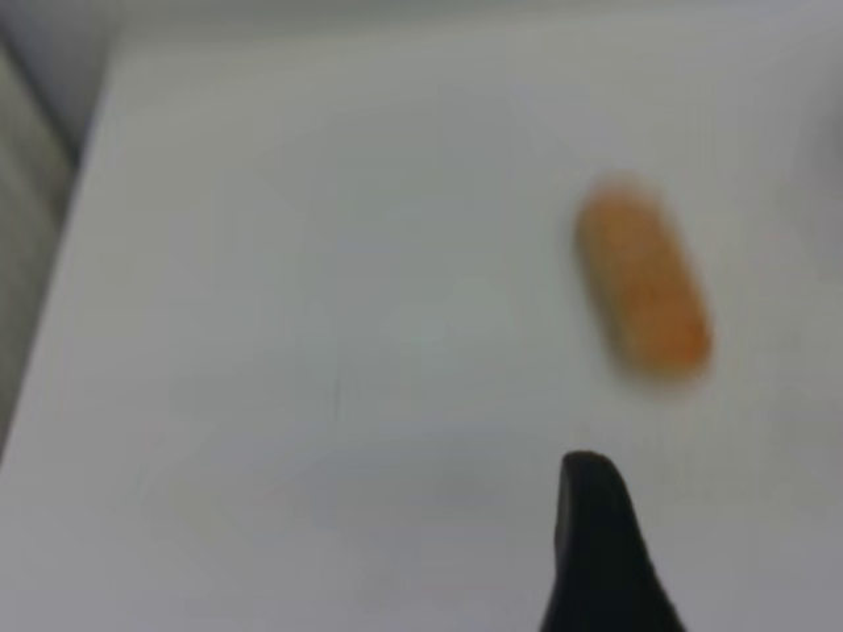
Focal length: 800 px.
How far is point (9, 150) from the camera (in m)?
0.687
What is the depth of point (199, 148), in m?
0.663
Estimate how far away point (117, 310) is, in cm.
57.4
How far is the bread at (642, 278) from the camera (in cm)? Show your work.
Real size ~ 6.1 cm
Edges: (597, 297), (685, 262)
Size in pixels = sqrt((685 - 597)**2 + (297 - 262)**2) = 95 px
Depth = focal length * real size / size in pixels = 800 * 6.1 / 95 = 51.4 cm
